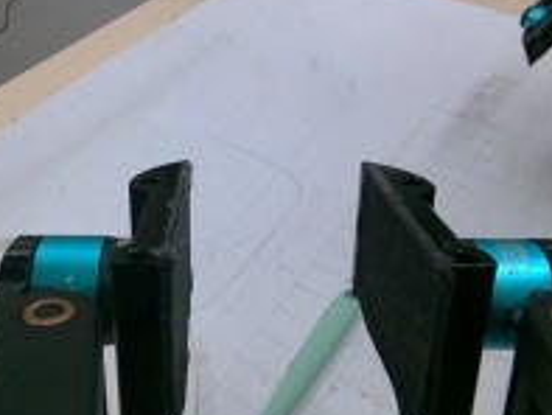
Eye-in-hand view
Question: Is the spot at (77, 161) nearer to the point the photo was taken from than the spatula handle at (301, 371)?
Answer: No

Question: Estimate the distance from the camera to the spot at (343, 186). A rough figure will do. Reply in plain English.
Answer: Roughly 42 cm.

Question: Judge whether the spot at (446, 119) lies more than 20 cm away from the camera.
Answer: Yes

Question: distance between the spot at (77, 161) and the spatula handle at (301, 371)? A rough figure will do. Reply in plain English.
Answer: Best guess: 22 cm.

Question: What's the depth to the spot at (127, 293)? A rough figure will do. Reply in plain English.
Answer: Around 8 cm.

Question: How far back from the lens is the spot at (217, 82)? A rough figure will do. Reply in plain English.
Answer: Its depth is about 50 cm.

